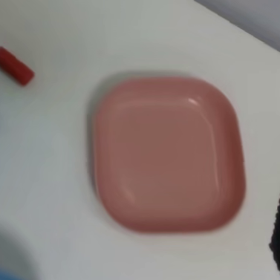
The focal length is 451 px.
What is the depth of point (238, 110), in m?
0.423
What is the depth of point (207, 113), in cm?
41.3
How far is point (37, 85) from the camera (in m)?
0.399
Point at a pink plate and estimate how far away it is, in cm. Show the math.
Position in the image: (168, 151)
Endpoints: (165, 76), (170, 231)
Size in pixels = √((170 - 165)² + (231 - 76)²) = 155 px
Physical size ≈ 13.4 cm
Distance from the camera = focal length · physical size / size in pixels = 451 · 13.4 / 155 = 39.0 cm
